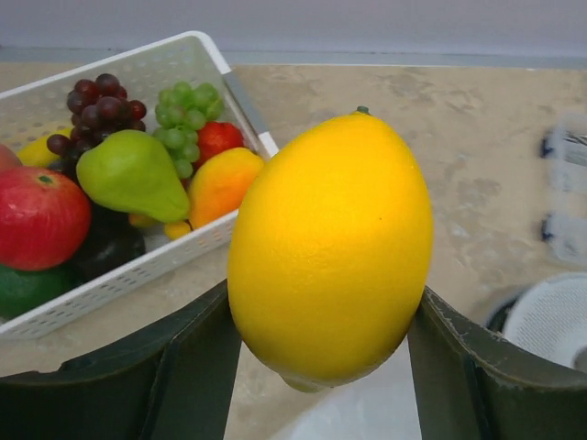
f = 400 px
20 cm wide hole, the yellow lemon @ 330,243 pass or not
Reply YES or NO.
YES

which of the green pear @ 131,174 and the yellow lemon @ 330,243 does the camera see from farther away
green pear

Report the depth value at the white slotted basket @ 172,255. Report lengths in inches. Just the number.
14.1

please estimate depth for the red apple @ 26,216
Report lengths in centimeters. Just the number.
28.3

